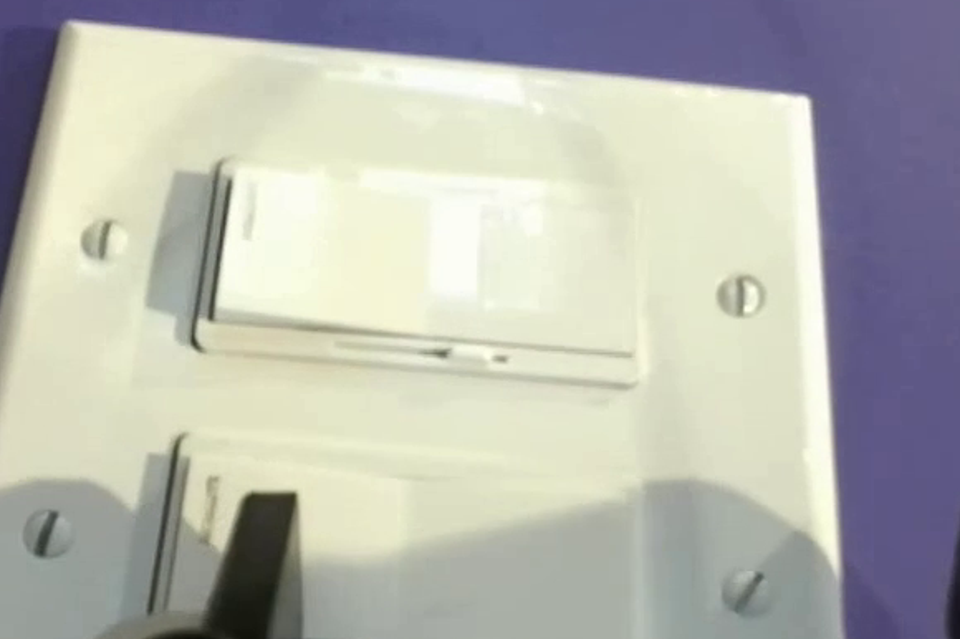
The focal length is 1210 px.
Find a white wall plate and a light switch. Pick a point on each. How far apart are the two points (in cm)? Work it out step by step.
White wall plate: at (510, 292), depth ≈ 18.3 cm
Light switch: at (386, 267), depth ≈ 18.3 cm
Gap across the image ≈ 1.9 cm
Depth gap = 18.3 - 18.3 = 0.0 cm
Distance = √(gap across the image² + depth gap²) = √(1.9² + 0.0²) = 1.9 cm
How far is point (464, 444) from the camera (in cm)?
17.5
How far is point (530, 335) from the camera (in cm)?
18.0
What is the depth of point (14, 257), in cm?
18.4
